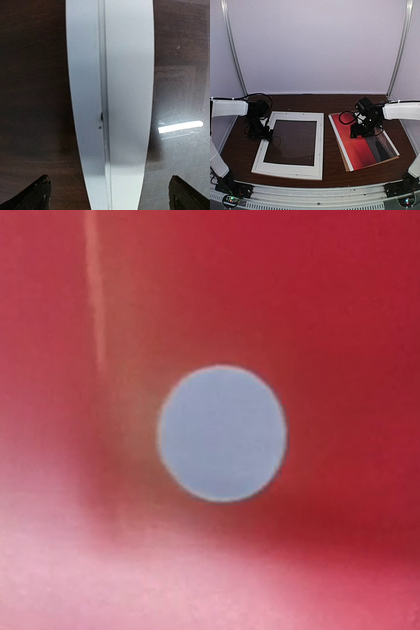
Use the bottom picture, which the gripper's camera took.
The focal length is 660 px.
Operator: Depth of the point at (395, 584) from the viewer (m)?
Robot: It's about 0.129 m away.
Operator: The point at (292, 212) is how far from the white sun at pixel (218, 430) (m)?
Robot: I get 0.042 m.
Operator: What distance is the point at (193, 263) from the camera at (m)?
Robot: Looks like 0.117 m.
